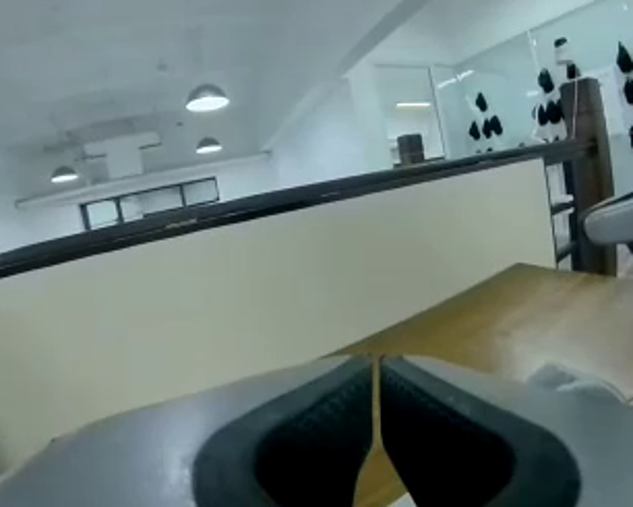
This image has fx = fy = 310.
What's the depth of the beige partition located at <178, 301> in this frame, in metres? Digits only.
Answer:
0.4
